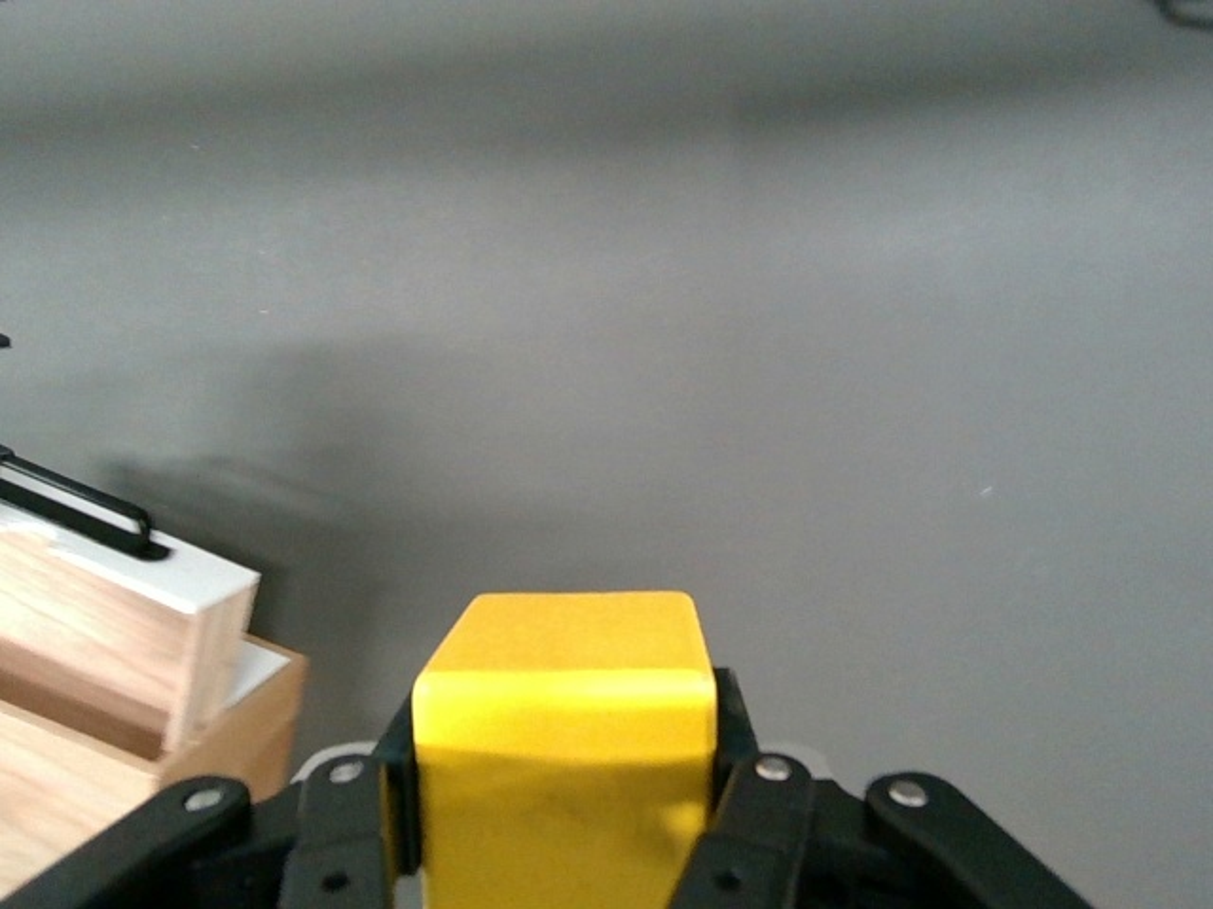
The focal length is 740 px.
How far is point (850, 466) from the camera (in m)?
0.64
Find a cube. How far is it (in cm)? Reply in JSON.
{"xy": [563, 730], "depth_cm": 11.9}
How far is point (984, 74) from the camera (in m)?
0.56
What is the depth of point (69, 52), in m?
0.68
